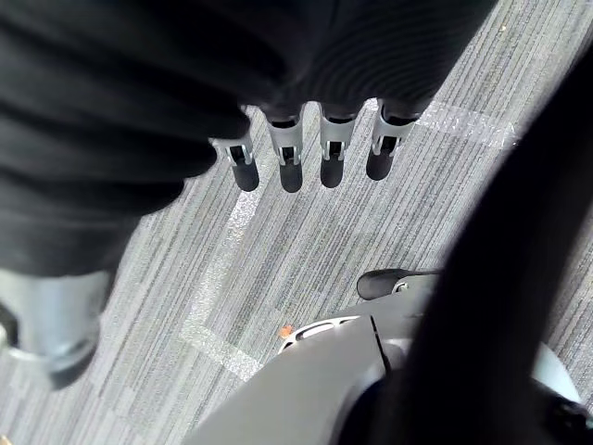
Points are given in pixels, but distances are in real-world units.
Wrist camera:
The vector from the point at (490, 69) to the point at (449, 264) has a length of 63.8 cm.
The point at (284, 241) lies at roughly 64.0 cm from the camera.
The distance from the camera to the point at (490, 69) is 54.1 cm.
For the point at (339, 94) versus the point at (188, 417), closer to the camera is the point at (339, 94).
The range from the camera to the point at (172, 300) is 71.7 cm.
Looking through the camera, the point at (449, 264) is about 10.7 cm away.
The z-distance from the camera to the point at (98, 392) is 76.4 cm.
